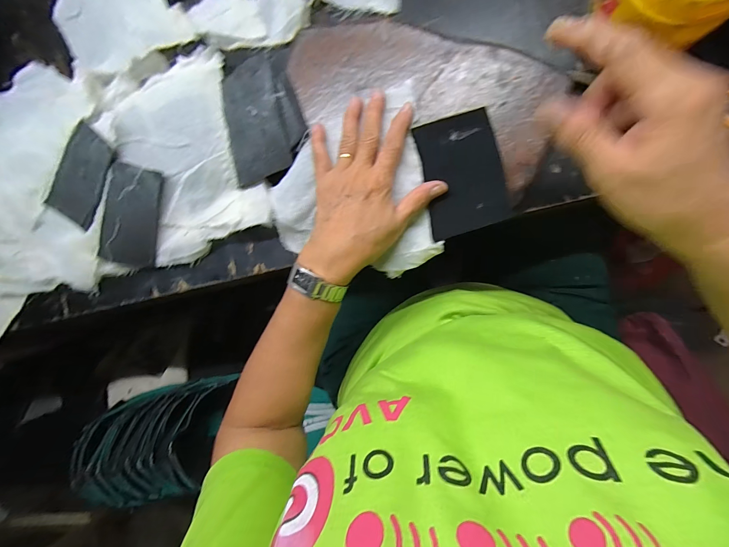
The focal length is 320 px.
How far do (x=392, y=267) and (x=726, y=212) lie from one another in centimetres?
23.1

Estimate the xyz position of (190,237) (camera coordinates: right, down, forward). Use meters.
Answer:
(-0.198, -0.041, 0.360)

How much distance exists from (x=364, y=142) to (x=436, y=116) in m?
0.074

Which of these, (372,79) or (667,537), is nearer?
(667,537)

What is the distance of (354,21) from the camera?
317mm

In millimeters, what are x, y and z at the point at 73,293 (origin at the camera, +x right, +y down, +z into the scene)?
(-370, 25, 403)

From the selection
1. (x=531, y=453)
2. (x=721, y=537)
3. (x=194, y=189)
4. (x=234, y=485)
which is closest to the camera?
(x=721, y=537)

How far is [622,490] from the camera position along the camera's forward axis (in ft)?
0.503

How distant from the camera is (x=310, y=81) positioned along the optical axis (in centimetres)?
32.3

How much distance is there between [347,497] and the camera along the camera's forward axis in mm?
191

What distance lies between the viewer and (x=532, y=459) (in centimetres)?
17.6

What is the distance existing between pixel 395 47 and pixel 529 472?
36.3 centimetres

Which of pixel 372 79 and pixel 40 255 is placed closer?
pixel 372 79

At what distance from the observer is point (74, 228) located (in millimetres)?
367

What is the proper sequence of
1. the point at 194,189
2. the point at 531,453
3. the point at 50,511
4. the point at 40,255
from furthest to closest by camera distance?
1. the point at 50,511
2. the point at 40,255
3. the point at 194,189
4. the point at 531,453

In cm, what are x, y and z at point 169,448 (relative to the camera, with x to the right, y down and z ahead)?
(-29.9, 26.7, 48.4)

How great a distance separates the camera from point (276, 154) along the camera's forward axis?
0.329m

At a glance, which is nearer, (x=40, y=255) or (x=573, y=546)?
(x=573, y=546)

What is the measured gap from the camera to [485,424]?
0.682 ft

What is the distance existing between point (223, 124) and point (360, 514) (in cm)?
36.6

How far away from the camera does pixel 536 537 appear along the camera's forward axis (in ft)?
0.512

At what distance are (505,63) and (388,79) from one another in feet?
0.361

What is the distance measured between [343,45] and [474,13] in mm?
134
